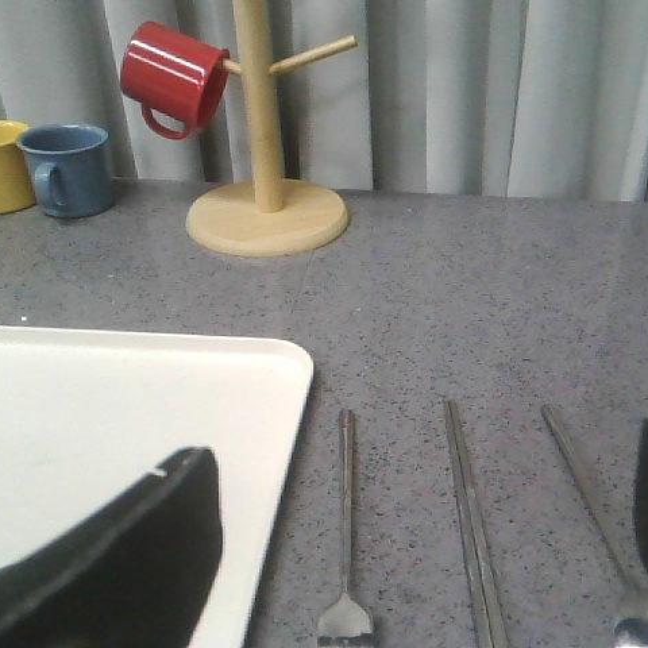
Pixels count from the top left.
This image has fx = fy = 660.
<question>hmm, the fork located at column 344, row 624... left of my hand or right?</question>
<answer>left</answer>
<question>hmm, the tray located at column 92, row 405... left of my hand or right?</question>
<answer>left</answer>
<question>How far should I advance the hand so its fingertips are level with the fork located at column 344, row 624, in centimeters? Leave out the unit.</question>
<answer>13.2</answer>
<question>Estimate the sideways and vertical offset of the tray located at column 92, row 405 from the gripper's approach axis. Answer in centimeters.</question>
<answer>20.8 to the left and 13.1 down</answer>
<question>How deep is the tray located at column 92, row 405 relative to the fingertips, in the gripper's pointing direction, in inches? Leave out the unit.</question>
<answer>10.6</answer>
